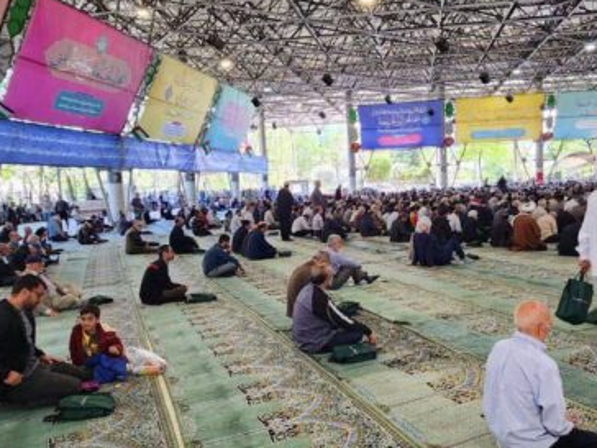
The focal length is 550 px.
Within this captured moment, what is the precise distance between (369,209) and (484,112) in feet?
24.3

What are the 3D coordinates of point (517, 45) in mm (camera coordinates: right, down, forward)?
(8311, -6750, 20068)

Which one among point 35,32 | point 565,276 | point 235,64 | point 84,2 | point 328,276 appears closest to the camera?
point 328,276

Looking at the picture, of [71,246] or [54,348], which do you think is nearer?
[54,348]

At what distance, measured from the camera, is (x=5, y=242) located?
979cm

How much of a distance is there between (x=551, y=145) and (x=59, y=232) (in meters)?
39.2

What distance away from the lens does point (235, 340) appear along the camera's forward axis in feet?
17.3

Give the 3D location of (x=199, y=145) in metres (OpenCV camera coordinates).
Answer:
(-3.43, -2.78, 19.88)

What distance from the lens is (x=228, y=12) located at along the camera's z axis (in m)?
16.2

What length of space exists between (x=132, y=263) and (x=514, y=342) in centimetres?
983

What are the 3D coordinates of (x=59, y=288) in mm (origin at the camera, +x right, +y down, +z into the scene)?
(-2973, 810, 7249)

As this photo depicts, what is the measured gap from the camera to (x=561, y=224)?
394 inches

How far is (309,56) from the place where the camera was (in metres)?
22.2

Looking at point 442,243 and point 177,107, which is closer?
point 442,243

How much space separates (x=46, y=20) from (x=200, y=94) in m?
6.34

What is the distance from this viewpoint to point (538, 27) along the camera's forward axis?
18488 mm

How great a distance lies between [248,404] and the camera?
3.66 metres

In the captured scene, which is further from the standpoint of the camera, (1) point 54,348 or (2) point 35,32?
(2) point 35,32

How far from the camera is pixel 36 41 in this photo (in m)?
11.2

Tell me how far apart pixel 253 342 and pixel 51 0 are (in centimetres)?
879

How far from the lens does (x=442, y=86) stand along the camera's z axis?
27151 millimetres

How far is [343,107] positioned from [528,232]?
23.6 meters

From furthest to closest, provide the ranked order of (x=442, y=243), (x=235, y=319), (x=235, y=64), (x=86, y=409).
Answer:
(x=235, y=64)
(x=442, y=243)
(x=235, y=319)
(x=86, y=409)
